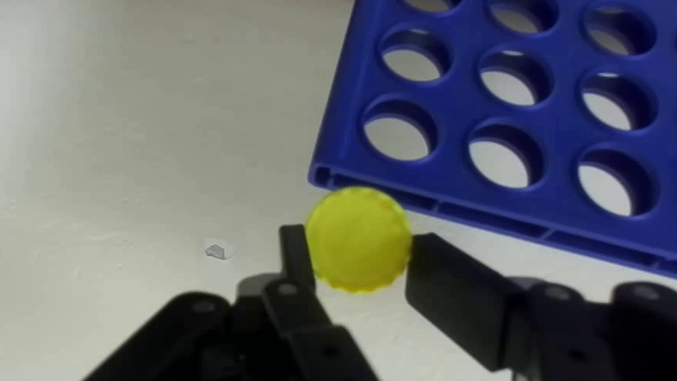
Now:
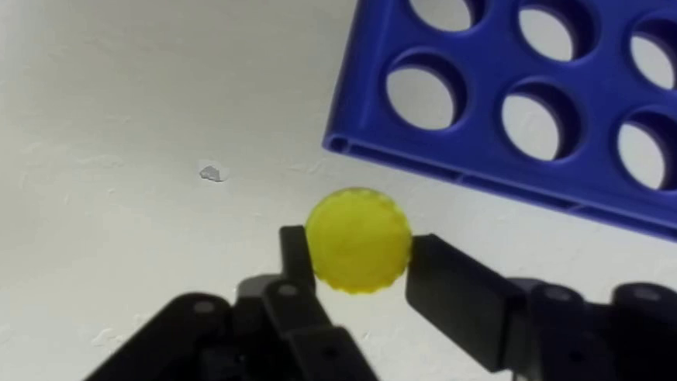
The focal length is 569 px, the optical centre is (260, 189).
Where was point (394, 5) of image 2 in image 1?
[369, 60]
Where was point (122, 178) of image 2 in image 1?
[131, 254]
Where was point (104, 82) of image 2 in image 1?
[120, 167]
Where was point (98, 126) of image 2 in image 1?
[111, 205]
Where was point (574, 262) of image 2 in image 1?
hidden
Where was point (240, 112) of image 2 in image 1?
[246, 195]
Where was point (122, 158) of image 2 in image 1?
[132, 236]
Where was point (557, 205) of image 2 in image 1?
[530, 233]
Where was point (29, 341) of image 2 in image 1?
out of view
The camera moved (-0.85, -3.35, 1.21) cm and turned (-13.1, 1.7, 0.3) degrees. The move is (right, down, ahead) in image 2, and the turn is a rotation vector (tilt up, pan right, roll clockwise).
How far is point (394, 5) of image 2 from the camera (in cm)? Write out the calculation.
Same point in image 1: (369, 60)
Lens distortion: small
With the camera's turn undone = (369, 60) rotated by (13.1, -1.7, -0.3) degrees = (359, -86)
Disparity in y = -86 − 5 = -91 px
Pixels from centre = -86 − 189 = -275 px
Depth = (focal length × move down − pixels from centre × move ahead) ÷ disparity = (569 × (-3.35) − (-275) × 1.21) ÷ (-91) = (-1906.15 − (-332.75)) ÷ (-91) = -1573.4 ÷ (-91) = 17.3 cm
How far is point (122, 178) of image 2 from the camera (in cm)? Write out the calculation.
Same point in image 1: (131, 254)
Lens distortion: small
With the camera's turn undone = (131, 254) rotated by (13.1, -1.7, -0.3) degrees = (113, 124)
Disparity in y = 124 − 178 = -54 px
Pixels from centre = 124 − 189 = -65 px
Depth = (focal length × move down − pixels from centre × move ahead) ÷ disparity = (569 × (-3.35) − (-65) × 1.21) ÷ (-54) = (-1906.15 − (-78.65)) ÷ (-54) = -1827.5 ÷ (-54) = 33.8 cm
